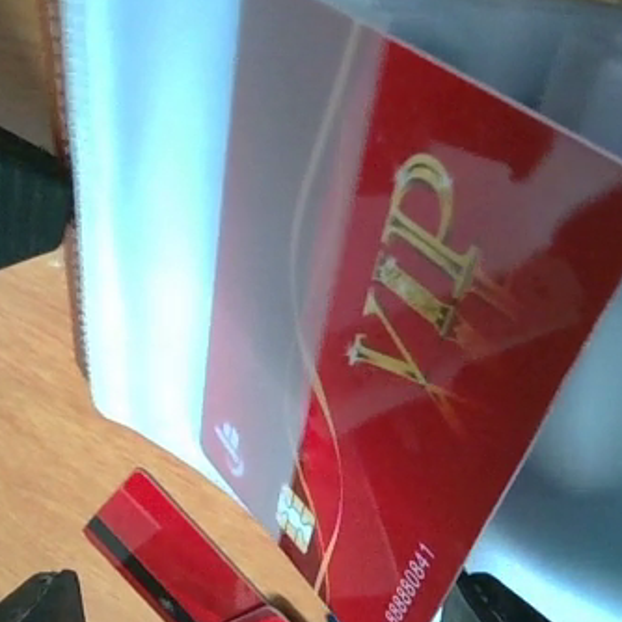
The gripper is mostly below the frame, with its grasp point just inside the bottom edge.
| EE-frame delta to the red VIP credit card @ (449, 338) | 2.1 cm right, then 3.8 cm up, then 0.4 cm forward |
